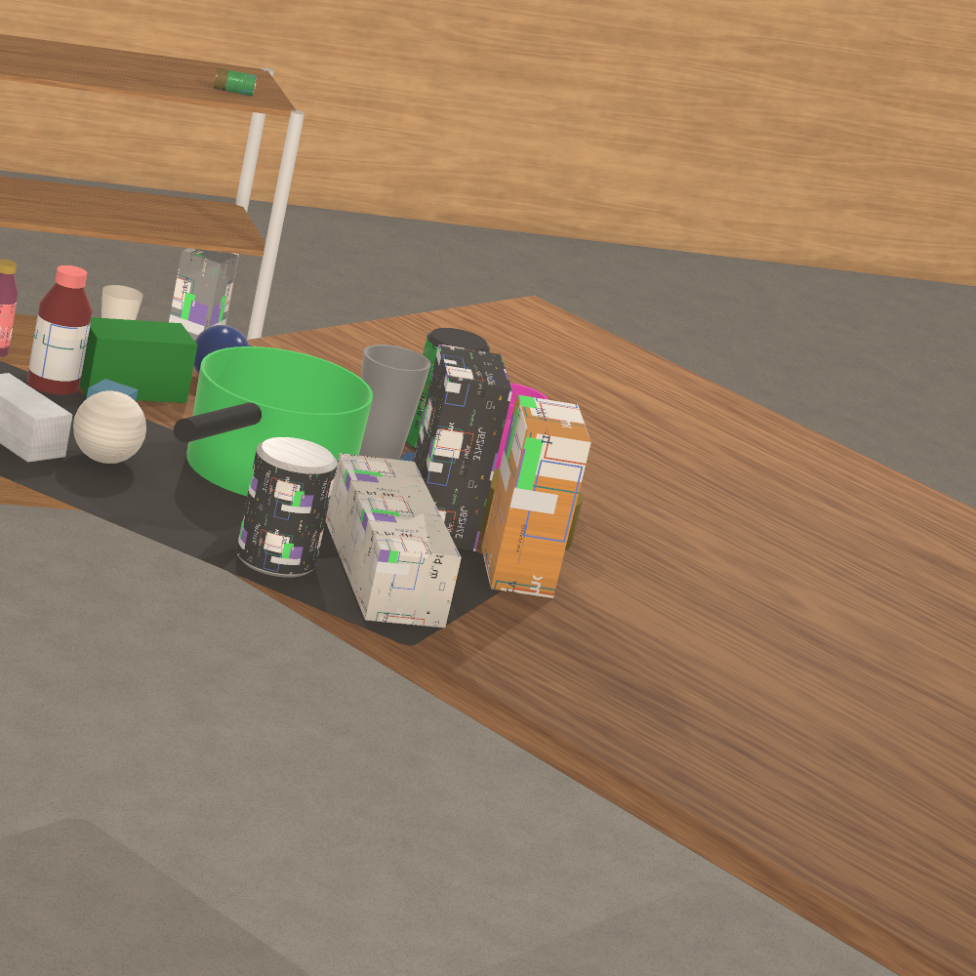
Please report the distance between the lens and the bottle at [61, 334]. (in feet) -> 9.8 feet
which is nearer, the spot at [379, 563] or the spot at [108, 895] -> the spot at [379, 563]
What distance is the spot at [96, 24] from the camera at? (in feet) -> 20.4 feet
Say the depth of the box at [392, 541]. (in feet) -> 8.7 feet
Depth to the pot at [261, 423], please. (in feet) -> 9.3 feet
Give me the range from the camera to the can at [286, 507]. (in feet) -> 8.8 feet
Which lies at the greater depth: the spot at [201, 818] or the spot at [463, 442]? -> the spot at [201, 818]
